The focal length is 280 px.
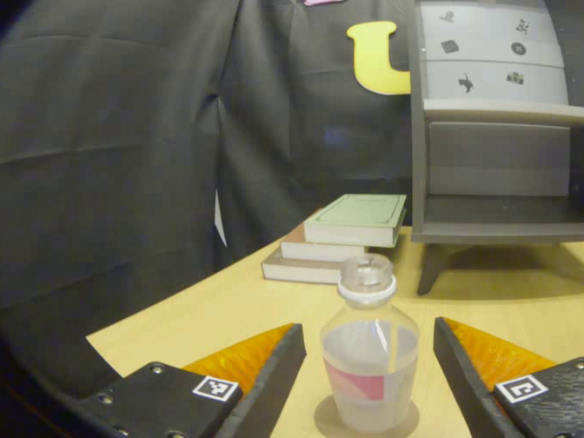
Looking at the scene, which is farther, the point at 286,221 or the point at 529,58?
the point at 286,221

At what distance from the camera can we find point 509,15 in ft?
1.117

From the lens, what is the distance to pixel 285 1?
0.805 m

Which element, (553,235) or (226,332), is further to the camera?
(226,332)

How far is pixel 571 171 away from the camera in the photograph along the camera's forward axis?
0.388 metres

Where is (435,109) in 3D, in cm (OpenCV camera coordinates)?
(19.2, -17.1, 31.6)

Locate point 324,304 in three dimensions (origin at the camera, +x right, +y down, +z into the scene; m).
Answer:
(0.050, 0.172, 0.470)

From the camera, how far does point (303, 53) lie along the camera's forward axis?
823 millimetres

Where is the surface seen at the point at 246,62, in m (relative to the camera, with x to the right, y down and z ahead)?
(-0.223, -0.676, 0.926)

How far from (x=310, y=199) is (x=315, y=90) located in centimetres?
42.5

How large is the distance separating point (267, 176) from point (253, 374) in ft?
3.133

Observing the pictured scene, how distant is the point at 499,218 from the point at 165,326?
621mm

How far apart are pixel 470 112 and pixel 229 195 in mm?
961

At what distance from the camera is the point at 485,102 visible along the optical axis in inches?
10.85

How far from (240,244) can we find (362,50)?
0.968 metres

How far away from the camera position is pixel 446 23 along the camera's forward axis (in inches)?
17.47

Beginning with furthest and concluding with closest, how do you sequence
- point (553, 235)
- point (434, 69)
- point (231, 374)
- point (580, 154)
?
point (434, 69), point (580, 154), point (553, 235), point (231, 374)

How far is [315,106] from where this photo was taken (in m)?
0.850

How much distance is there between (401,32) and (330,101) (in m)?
0.354

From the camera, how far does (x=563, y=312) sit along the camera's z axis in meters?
0.262

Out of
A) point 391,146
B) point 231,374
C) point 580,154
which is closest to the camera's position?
point 231,374

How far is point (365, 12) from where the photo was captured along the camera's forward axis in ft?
2.242

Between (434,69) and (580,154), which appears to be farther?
(434,69)
